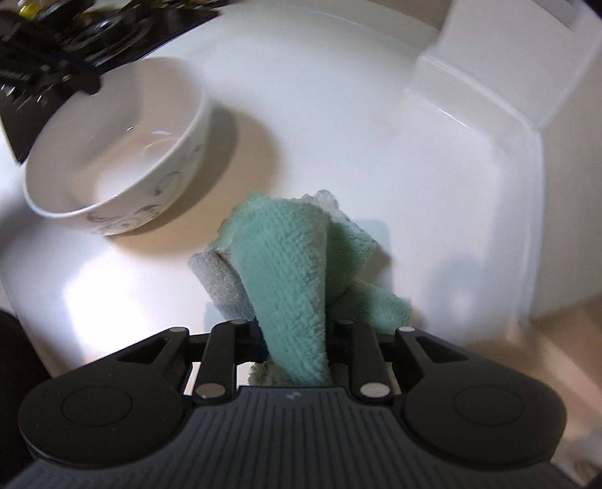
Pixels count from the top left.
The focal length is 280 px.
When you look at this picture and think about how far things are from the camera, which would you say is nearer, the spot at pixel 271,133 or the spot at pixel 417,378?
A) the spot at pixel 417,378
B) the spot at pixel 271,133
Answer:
A
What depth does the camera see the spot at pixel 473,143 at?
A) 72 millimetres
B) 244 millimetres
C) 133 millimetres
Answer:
B
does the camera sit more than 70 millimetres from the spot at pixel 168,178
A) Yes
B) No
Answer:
A
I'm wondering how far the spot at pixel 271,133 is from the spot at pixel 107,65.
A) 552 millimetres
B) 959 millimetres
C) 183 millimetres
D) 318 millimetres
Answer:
D
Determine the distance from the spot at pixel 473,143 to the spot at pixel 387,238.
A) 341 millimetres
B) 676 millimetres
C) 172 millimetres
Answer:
C
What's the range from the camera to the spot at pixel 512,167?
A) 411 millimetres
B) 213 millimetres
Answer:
B
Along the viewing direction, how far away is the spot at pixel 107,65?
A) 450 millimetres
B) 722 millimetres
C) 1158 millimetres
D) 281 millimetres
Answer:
D
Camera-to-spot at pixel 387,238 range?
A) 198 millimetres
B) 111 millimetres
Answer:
A
